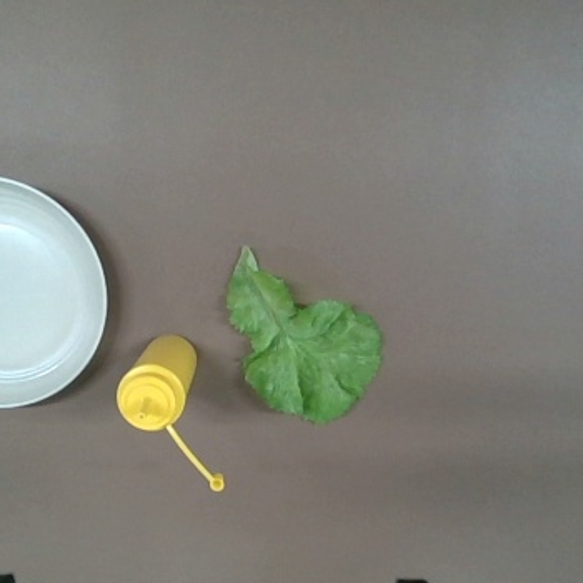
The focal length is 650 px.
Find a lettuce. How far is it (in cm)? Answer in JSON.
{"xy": [310, 363], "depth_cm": 57.4}
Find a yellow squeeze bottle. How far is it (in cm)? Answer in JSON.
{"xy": [152, 393], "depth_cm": 43.6}
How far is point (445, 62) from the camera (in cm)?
53.2
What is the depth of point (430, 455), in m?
0.608
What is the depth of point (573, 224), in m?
0.562
